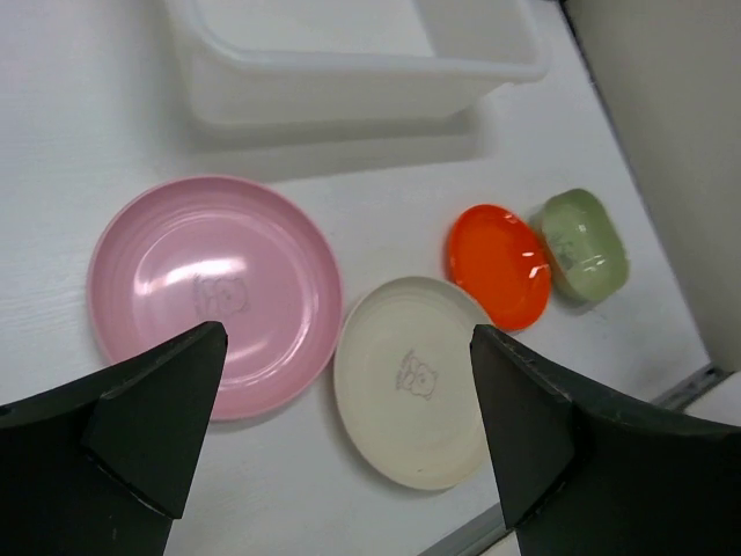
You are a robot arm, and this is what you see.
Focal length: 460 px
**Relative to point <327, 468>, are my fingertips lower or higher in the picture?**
higher

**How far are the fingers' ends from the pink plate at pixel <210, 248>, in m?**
0.268 metres

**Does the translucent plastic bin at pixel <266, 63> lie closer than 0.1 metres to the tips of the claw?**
no

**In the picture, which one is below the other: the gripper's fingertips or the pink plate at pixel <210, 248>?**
the gripper's fingertips

